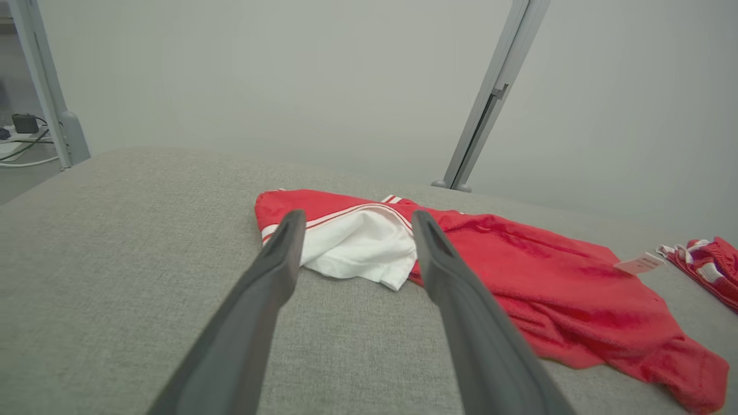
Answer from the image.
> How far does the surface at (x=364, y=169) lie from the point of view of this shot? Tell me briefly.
The scene depth at the surface at (x=364, y=169) is 29.2 in.
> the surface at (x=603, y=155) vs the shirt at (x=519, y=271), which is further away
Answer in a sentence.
Looking at the surface at (x=603, y=155) and the shirt at (x=519, y=271), the one further back is the surface at (x=603, y=155).
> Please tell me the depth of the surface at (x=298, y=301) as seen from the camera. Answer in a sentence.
Measured from the camera, the surface at (x=298, y=301) is 8.5 in away.
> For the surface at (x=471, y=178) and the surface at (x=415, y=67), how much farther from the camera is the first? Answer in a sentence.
Subtracting the depth of the surface at (x=415, y=67) from that of the surface at (x=471, y=178) gives 5.9 in.
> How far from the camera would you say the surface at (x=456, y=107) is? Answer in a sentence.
Along the camera's viewing axis, the surface at (x=456, y=107) is 25.6 in out.
